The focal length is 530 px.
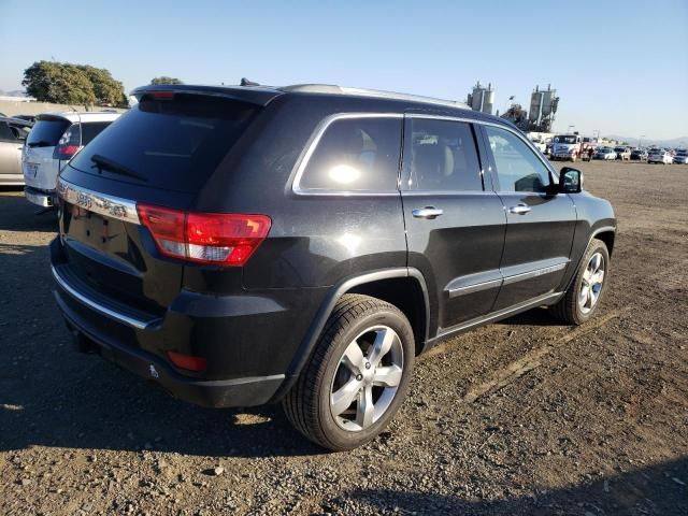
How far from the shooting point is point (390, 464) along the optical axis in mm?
2787

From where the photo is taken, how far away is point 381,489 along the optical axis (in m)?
2.58

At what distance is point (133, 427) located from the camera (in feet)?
9.78

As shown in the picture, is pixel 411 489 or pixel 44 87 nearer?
pixel 411 489

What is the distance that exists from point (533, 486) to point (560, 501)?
0.14 m

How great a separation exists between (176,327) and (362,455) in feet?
4.14

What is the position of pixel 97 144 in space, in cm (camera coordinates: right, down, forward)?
(-141, -65, 304)

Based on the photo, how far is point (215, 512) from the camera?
2381mm

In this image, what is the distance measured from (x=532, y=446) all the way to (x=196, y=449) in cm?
186

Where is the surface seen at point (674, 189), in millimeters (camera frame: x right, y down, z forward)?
(13734, -2836, 22047)

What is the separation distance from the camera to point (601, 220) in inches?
194

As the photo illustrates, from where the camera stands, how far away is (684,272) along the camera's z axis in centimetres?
720

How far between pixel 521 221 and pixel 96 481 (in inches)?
122

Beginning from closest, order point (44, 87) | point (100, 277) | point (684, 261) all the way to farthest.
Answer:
point (100, 277) < point (684, 261) < point (44, 87)

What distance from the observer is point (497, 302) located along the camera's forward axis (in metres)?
3.81

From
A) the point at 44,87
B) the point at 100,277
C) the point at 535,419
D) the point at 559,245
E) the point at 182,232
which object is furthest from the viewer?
the point at 44,87

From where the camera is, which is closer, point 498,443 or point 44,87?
point 498,443

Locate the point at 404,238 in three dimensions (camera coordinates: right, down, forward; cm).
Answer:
(33, -11, 290)

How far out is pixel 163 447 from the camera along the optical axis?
2.83 meters

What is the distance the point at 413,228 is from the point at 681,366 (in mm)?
2769

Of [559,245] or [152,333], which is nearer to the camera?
[152,333]

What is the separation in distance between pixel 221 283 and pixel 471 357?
2.50 metres

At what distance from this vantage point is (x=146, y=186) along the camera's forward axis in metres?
2.48
